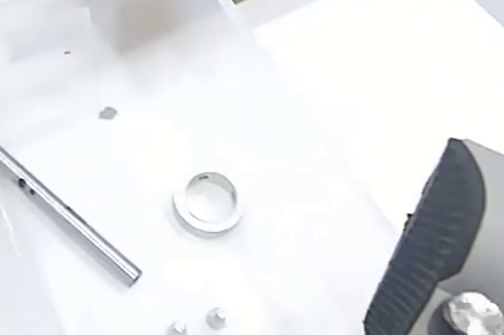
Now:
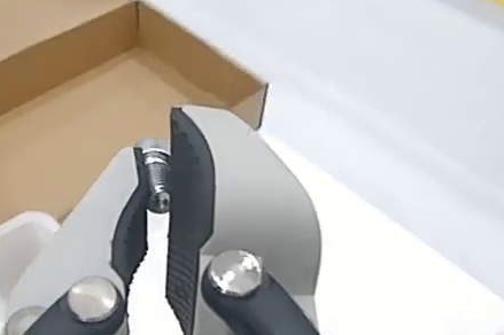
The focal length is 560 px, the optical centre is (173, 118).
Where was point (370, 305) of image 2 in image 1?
[491, 127]
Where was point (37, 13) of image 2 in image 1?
out of view
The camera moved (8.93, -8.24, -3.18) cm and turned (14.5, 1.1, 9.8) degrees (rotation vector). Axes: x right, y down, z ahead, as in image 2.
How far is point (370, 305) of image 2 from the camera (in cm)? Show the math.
Same point in image 1: (491, 127)
Lens distortion: too large to triangulate
Depth ~ 46.8 cm
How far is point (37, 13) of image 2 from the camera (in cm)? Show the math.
Same point in image 1: out of view, so can't triangulate
Depth ~ 71.6 cm
